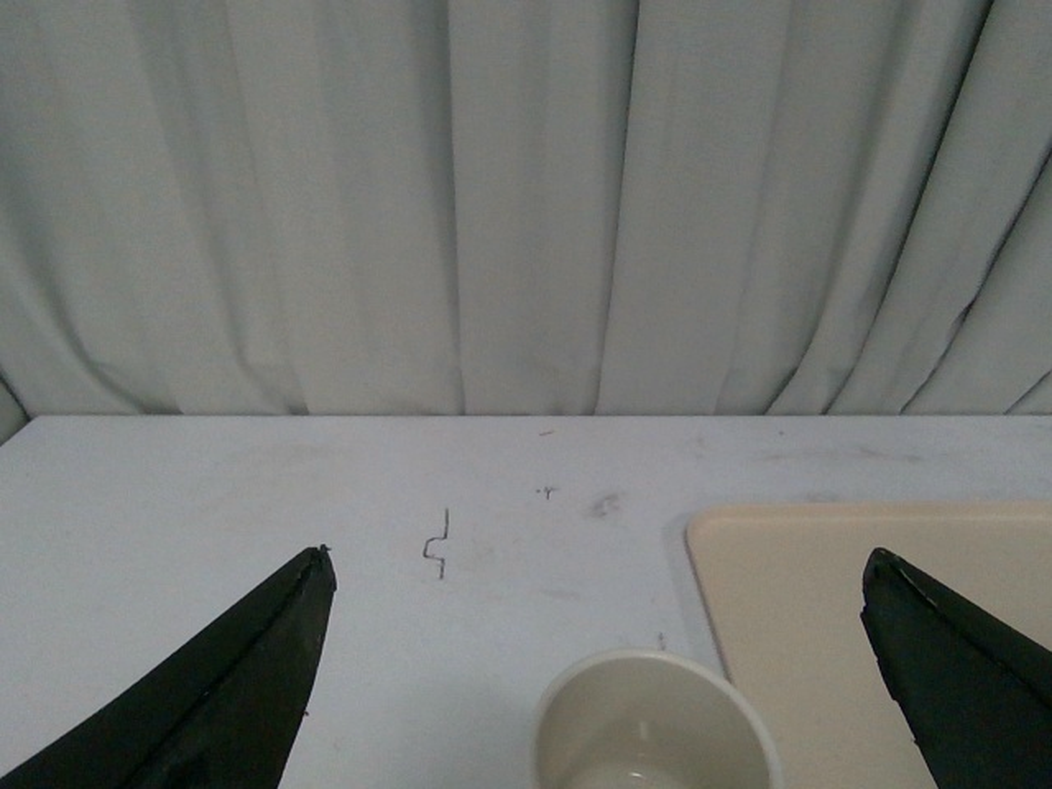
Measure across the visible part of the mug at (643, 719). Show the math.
Actual size ~ 9.0 cm
Edges: (538, 719), (760, 719)
Apparent size = 760 - 538 = 222 px
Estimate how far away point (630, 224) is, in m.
0.484
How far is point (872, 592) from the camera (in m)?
0.098
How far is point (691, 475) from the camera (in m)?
0.542
